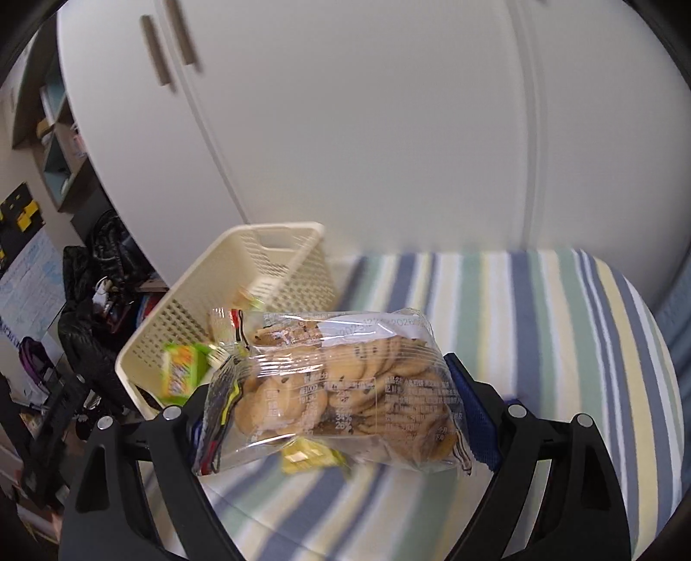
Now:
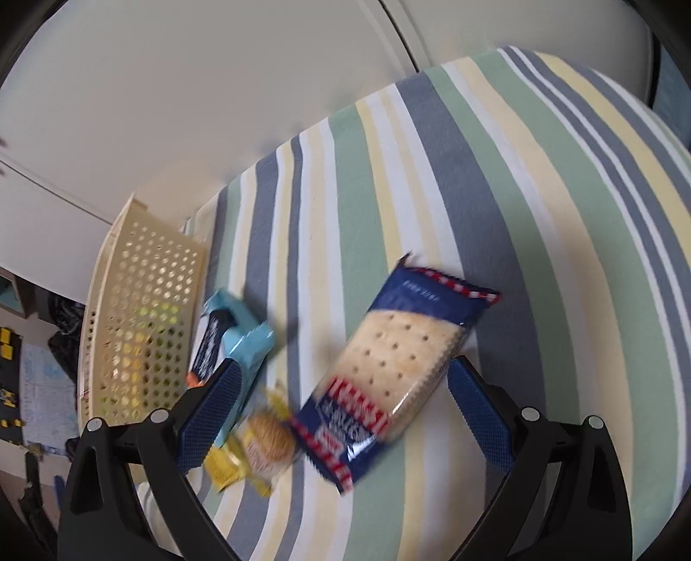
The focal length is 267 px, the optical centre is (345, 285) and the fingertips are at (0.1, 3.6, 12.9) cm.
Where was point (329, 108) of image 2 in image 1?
[461, 246]
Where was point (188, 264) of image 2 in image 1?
[326, 299]
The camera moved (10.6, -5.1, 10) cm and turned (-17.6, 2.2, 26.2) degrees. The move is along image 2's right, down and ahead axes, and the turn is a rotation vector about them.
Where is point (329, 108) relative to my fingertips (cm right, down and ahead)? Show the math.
Same point in image 1: (461, 246)
Lens distortion: too large to triangulate
Estimated depth ≈ 21.4 cm
Right of the camera ≈ -1.6 cm
Down from the camera ≈ -17.0 cm
From the fingertips = (right, down, depth) − fingertips = (-1.6, -17.0, 21.4) − (0.1, 3.6, 12.9) = (-1.7, -20.6, 8.5) cm
If I closed now, would that point be between the fingertips? no
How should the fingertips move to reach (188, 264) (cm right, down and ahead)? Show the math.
Same point in image 1: (326, 299)
Lens distortion: too large to triangulate
Estimated depth ≈ 22.8 cm
Right of the camera ≈ -15.3 cm
Down from the camera ≈ -2.1 cm
From the fingertips = (right, down, depth) − fingertips = (-15.3, -2.1, 22.8) − (0.1, 3.6, 12.9) = (-15.4, -5.7, 9.9) cm
If I closed now, would that point be between the fingertips? no
